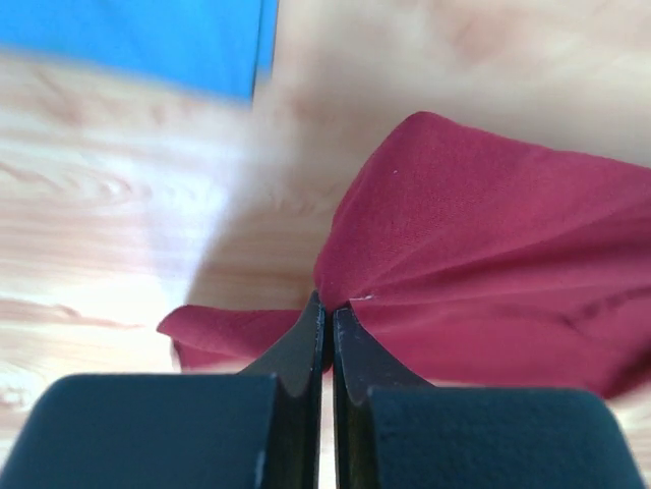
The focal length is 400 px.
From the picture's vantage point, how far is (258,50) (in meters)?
0.316

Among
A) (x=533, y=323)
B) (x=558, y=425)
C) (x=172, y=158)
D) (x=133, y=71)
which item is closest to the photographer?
(x=558, y=425)

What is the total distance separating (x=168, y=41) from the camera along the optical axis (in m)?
0.299

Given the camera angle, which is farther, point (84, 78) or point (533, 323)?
point (533, 323)

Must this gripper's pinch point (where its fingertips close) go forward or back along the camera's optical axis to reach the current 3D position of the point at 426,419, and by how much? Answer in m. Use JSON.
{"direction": "back", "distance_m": 0.118}

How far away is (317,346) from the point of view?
0.094 metres

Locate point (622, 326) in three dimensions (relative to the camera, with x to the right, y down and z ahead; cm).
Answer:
(32.0, 8.7, 43.3)

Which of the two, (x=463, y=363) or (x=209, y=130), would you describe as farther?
(x=463, y=363)

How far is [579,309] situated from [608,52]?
0.833 ft

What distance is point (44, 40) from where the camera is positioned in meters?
0.285

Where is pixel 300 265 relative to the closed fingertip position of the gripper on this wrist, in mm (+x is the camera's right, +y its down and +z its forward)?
(-29, -4, 225)

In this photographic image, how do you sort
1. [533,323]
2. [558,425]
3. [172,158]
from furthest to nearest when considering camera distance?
[533,323], [172,158], [558,425]

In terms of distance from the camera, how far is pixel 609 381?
1.514 feet

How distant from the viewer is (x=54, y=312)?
35.0 cm

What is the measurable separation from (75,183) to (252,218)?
0.148 m

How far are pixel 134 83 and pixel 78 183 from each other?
96 millimetres

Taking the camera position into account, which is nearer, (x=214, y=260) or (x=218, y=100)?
(x=218, y=100)

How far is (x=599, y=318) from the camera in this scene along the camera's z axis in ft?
1.396

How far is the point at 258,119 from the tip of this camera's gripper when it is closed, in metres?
0.237

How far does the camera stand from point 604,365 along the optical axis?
0.454 metres

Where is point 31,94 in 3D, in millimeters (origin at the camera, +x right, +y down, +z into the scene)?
(-236, -120, 308)

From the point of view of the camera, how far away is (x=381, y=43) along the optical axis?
0.338m

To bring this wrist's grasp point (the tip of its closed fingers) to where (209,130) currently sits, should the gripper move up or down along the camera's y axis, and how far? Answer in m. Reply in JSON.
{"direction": "up", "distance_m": 0.119}

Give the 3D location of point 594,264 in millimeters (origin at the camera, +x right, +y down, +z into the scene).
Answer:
(233, 15, 349)

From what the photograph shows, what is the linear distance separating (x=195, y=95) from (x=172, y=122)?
0.098ft

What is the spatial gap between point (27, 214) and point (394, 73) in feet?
1.093

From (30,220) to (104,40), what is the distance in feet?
0.526
